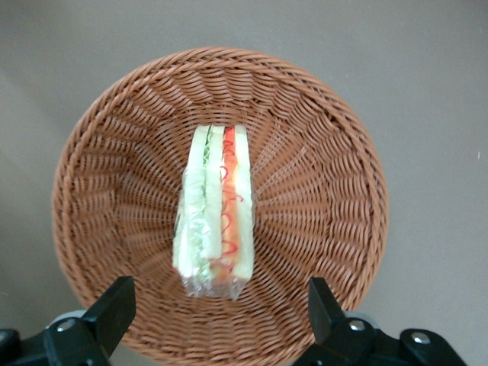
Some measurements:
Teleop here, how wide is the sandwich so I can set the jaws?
5.8cm

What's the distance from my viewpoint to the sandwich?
21.5cm

